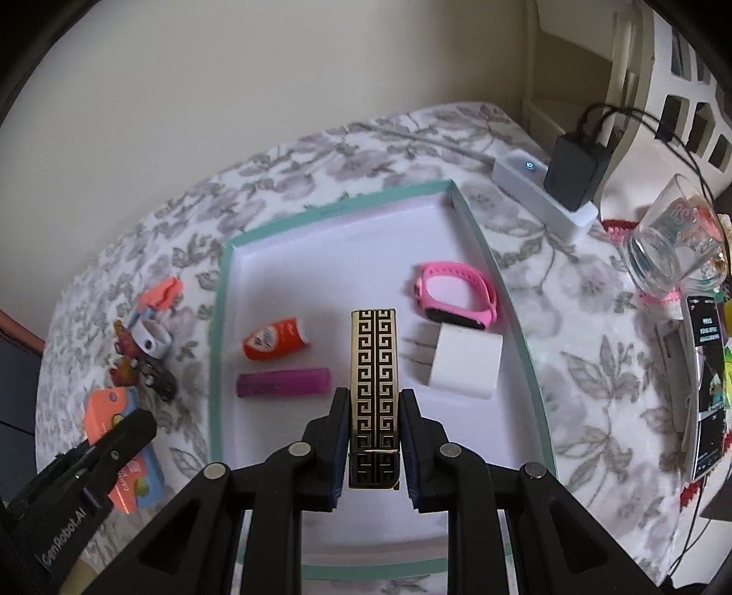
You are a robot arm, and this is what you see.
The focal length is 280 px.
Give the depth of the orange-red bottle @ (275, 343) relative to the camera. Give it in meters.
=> It's 0.20 m away.
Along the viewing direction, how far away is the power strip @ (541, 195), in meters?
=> 0.21 m.
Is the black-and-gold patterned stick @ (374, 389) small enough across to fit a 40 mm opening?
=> yes
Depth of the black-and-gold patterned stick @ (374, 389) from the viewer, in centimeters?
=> The black-and-gold patterned stick @ (374, 389) sits about 11 cm away.
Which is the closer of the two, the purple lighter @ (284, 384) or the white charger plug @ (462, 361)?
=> Closer: the white charger plug
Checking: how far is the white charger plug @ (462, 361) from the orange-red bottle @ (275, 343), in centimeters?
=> I'd say 13 cm.
